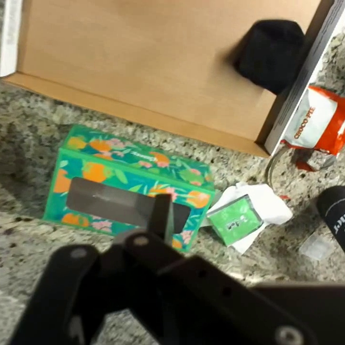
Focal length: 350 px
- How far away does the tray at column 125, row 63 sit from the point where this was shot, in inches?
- 20.1 in
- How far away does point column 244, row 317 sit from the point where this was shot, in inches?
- 2.8 in
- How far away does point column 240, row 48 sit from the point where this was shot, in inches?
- 19.7 in
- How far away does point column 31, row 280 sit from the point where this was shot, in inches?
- 21.9 in
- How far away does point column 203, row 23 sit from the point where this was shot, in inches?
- 19.0 in
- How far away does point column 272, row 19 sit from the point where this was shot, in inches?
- 18.9 in
